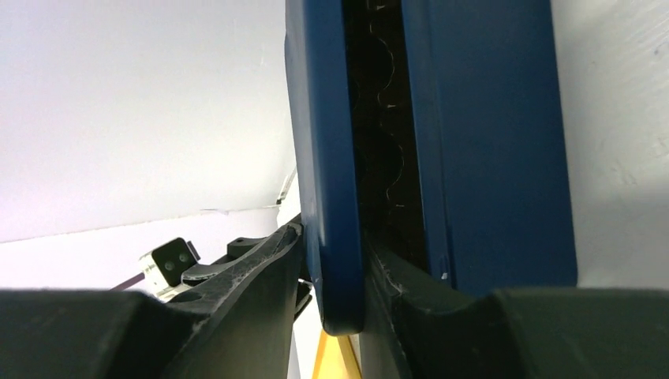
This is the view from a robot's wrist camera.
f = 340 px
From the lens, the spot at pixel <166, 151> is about 52.3 cm away.
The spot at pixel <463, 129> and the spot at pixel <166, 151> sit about 50.4 cm from each other.
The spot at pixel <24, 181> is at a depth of 52.2 cm.
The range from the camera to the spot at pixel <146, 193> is 67.2 cm.
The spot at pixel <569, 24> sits 11.7 cm from the camera.
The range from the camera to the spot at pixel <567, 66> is 11.9 cm.
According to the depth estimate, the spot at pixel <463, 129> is 11.9 cm from the camera.
